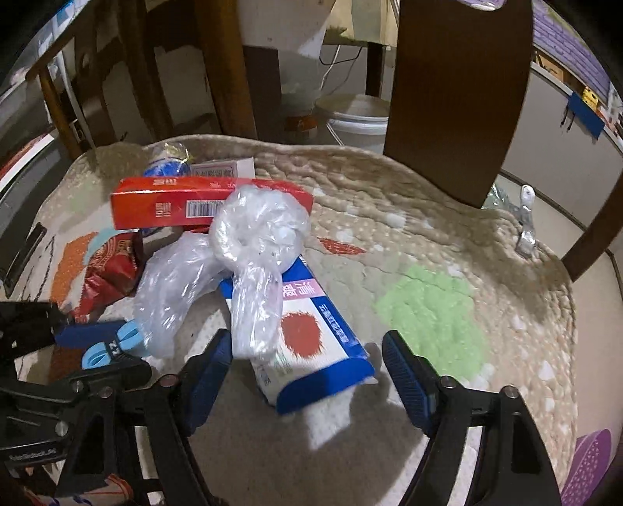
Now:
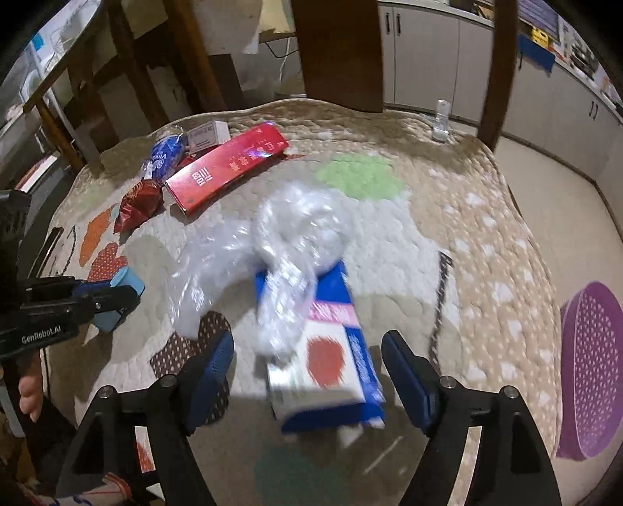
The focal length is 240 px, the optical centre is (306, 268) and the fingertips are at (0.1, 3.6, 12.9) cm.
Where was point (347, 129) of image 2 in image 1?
[429, 219]
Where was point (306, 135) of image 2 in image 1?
[368, 212]
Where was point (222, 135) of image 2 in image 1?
[244, 175]
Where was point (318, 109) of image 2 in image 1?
[396, 178]
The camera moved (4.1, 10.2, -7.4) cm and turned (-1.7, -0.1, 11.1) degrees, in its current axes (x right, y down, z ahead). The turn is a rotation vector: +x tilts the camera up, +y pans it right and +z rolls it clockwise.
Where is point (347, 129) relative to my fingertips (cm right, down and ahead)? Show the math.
In image 1: (429, 219)
Lens distortion: significant, but it mostly cancels in the depth
Without the rotation = (429, 219) rotated by (1.7, 0.1, -11.1) degrees = (418, 188)
Disparity in x = 418 - 347 = 71 px
Pixels from centre = 418 - 306 = 112 px
Depth = (focal length · move right - pixels from centre · move ahead) / disparity = (240 · 4.1 - 112 · (-7.4)) / 71 = (984 - (-828.8)) / 71 = 1812.8 / 71 = 25.5 cm
Right of the camera ≈ 5.1 cm
Down from the camera ≈ -17.0 cm
Offset = (right, down, depth) - fingertips = (5.1, -17.0, 25.5) - (0.1, 3.6, 12.9) = (5.0, -20.6, 12.6) cm
Between the fingers? no
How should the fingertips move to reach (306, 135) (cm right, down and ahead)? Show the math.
In image 1: (368, 212)
Lens distortion: too large to triangulate
Estimated depth ≈ 26.1 cm
Right of the camera ≈ 0.0 cm
Down from the camera ≈ -16.2 cm
Offset = (right, down, depth) - fingertips = (0.0, -16.2, 26.1) - (0.1, 3.6, 12.9) = (-0.1, -19.8, 13.2) cm
Between the fingers? no
